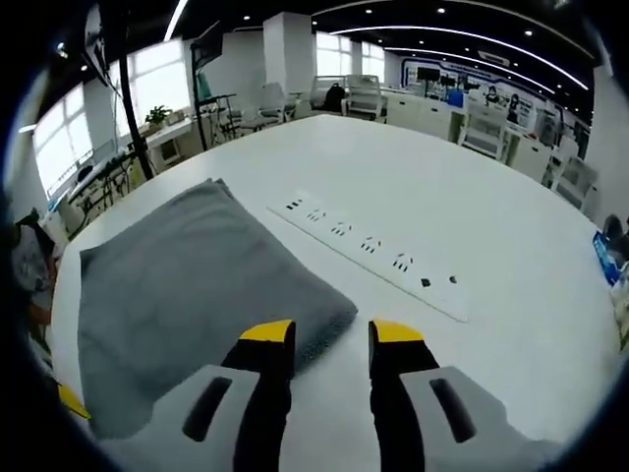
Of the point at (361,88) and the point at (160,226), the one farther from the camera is the point at (361,88).
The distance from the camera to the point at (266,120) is 2533 millimeters.
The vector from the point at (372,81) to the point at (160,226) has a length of 2654 millimeters.
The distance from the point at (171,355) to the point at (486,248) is 380 millimeters.
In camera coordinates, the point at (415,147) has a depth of 499 millimeters.
